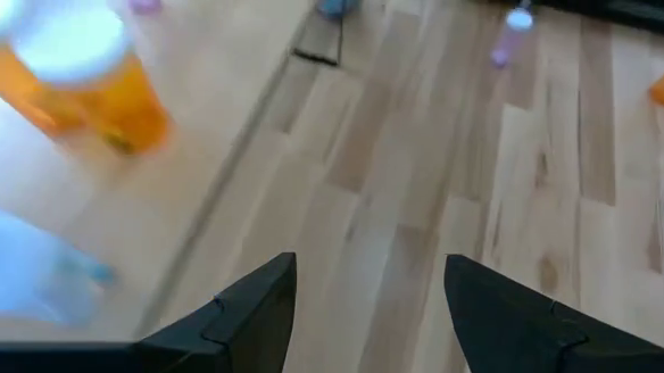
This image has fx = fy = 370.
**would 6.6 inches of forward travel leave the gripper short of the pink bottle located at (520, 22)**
yes

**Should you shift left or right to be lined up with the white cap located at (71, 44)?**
left

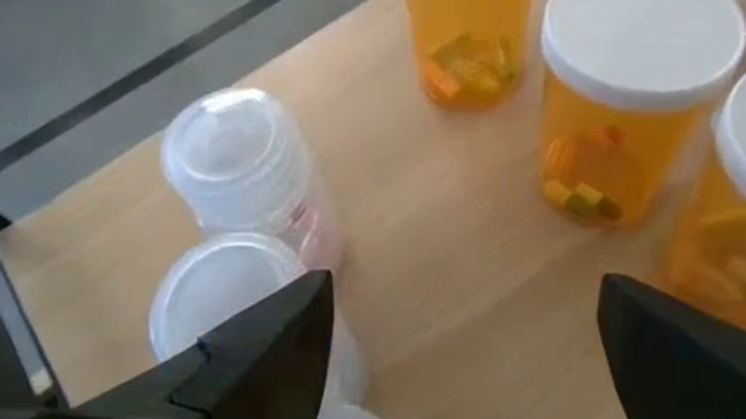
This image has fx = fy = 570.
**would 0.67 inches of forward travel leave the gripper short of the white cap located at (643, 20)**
yes

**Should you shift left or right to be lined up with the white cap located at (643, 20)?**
right

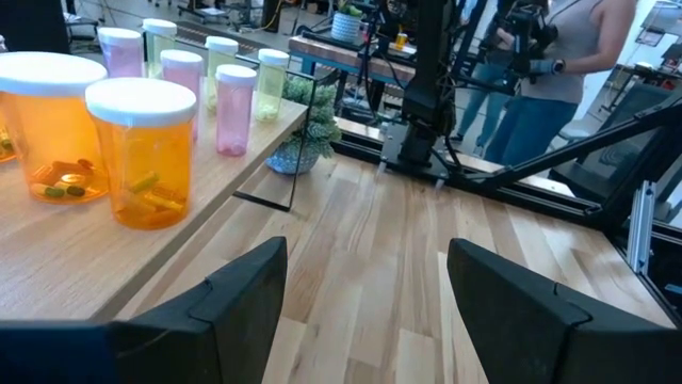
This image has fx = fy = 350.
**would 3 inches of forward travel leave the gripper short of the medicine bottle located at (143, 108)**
no

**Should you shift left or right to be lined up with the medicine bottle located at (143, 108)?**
left

